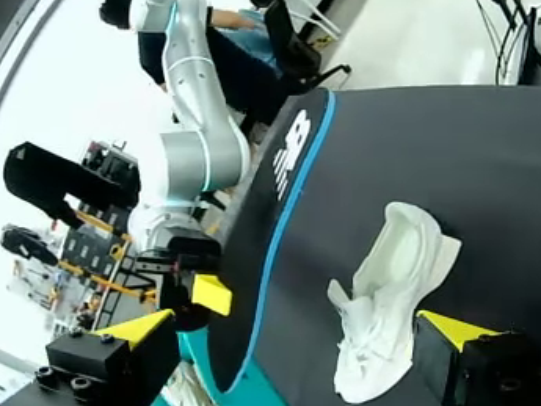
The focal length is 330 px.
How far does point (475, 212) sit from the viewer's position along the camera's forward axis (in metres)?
0.41

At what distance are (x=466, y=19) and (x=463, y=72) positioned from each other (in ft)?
1.64

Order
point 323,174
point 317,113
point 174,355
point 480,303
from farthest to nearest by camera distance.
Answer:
point 323,174 → point 480,303 → point 317,113 → point 174,355

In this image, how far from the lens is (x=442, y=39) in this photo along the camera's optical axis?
175.3 centimetres

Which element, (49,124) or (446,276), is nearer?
(446,276)

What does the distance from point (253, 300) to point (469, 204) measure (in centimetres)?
36.9

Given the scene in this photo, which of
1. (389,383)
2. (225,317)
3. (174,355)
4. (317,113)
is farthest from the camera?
(389,383)

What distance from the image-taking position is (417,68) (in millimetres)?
1855

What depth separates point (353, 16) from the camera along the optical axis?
2874 millimetres

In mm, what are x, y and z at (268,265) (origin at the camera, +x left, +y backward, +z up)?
(1, -217, -42)

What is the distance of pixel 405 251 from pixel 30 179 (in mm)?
2199

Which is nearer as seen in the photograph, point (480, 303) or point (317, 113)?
point (317, 113)

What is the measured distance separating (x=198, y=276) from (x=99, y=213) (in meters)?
2.73

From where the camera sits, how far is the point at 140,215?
0.49 m

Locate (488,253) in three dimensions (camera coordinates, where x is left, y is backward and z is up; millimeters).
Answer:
(-289, -371, -70)

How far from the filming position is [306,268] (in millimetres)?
664

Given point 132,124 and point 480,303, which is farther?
point 132,124

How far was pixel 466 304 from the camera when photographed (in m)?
0.37

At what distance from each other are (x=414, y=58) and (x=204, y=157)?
198.2 centimetres

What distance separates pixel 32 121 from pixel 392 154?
3.22 metres

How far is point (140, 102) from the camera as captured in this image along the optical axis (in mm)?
2885

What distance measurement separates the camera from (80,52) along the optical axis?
8.286 ft

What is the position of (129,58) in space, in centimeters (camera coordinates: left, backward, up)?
(136.5, -273.2, 134.4)
